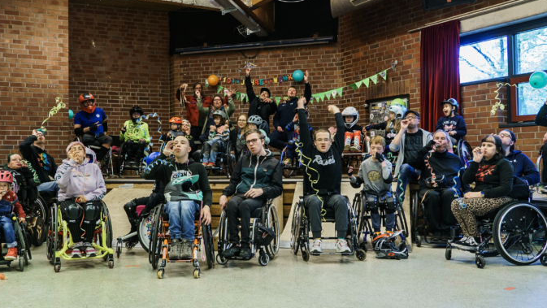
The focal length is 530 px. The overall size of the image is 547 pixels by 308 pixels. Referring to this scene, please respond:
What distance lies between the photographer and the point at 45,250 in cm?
573

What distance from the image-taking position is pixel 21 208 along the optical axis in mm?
4714

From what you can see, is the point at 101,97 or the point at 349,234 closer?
the point at 349,234

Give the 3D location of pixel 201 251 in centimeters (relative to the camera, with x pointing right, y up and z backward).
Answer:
(-62, -84, -449)

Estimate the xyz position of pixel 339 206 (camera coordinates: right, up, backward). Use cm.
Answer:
(60, -48, -494)

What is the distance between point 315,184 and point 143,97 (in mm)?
6216

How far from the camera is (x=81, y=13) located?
32.1 feet

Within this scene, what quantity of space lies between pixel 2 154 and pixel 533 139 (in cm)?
785

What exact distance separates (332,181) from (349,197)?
4.49 ft

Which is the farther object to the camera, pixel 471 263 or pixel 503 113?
pixel 503 113

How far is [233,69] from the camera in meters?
10.4

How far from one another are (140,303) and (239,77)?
295 inches

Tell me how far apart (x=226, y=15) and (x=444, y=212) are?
6.15 metres

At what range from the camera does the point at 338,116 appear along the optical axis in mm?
5267

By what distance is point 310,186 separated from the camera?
5138mm

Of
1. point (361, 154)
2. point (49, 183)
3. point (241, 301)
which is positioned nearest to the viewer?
point (241, 301)

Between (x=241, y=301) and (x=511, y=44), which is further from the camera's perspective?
(x=511, y=44)

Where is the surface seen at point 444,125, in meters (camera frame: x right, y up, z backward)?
(2.14, 0.35, -6.85)

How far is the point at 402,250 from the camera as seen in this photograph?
5249 millimetres

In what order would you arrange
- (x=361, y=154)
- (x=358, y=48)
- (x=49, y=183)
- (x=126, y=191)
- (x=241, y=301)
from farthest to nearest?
(x=358, y=48), (x=361, y=154), (x=126, y=191), (x=49, y=183), (x=241, y=301)

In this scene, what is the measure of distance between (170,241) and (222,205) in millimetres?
601

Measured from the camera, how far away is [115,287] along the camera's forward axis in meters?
3.82

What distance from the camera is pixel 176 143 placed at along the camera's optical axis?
456 centimetres
